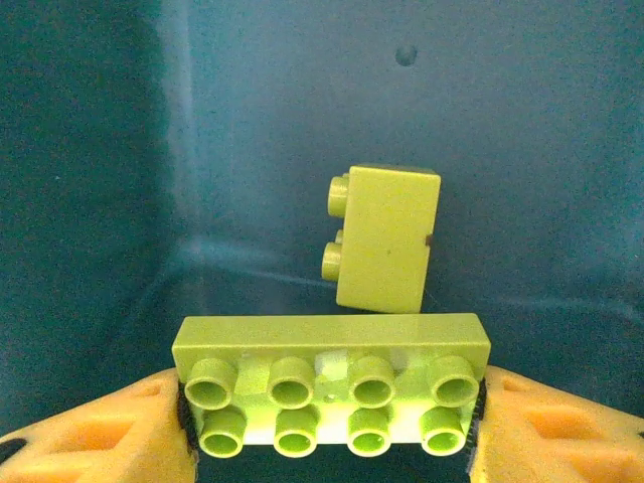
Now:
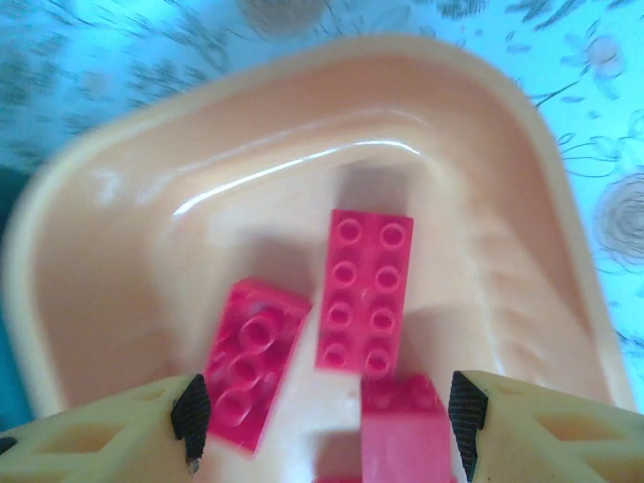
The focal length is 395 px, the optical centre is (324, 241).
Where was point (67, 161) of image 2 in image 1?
out of view
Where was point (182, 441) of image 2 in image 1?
on the gripper
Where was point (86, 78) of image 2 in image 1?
out of view
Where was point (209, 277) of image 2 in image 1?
out of view
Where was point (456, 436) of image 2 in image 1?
on the gripper
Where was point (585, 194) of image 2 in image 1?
out of view
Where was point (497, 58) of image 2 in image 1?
out of view
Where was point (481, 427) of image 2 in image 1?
on the gripper
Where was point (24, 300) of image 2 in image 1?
out of view
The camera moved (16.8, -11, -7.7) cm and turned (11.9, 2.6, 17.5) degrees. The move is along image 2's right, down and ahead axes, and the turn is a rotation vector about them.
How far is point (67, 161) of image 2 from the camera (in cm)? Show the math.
In image 1: out of view, so can't triangulate
Depth ≈ 11.5 cm
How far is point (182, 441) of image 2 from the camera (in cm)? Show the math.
In image 1: it moves with the camera, so can't triangulate
Depth ≈ 7.8 cm
